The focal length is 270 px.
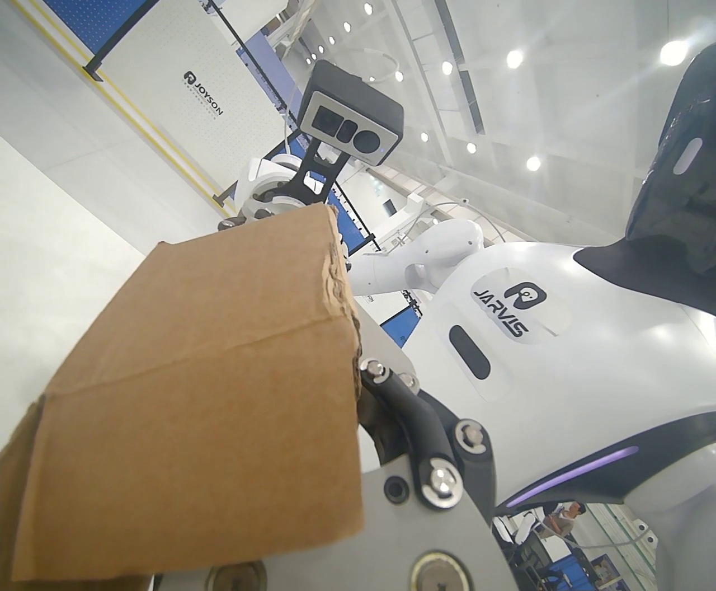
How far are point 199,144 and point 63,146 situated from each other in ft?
4.238

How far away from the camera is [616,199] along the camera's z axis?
11.835ft

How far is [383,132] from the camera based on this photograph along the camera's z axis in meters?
0.167

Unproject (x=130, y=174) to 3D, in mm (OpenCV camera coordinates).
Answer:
(-1467, -871, 1765)

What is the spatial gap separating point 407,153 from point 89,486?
761.2 cm

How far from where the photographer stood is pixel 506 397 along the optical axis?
23.5cm

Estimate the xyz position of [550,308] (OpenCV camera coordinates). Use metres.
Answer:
(0.188, 0.007, 0.236)

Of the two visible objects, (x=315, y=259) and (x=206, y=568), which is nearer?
(x=206, y=568)

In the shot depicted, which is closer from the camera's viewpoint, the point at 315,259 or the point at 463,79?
the point at 315,259

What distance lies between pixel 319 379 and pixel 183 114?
10.257 ft

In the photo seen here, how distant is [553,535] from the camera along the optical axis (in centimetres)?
298.8

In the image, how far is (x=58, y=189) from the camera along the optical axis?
1.546ft

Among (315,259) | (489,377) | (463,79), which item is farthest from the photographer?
(463,79)

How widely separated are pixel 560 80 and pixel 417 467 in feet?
17.136

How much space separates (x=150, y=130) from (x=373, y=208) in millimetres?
4947

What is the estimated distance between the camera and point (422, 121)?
18.739 ft

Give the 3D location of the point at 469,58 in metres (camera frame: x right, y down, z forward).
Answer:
(2.032, -3.859, 4.011)

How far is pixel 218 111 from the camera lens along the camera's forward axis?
229.5cm

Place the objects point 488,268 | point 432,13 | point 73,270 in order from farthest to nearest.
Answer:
point 432,13 → point 73,270 → point 488,268

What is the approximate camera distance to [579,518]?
11.104ft

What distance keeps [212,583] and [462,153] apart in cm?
675.0

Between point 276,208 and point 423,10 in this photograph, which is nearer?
point 276,208

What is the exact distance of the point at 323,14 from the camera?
5480 mm
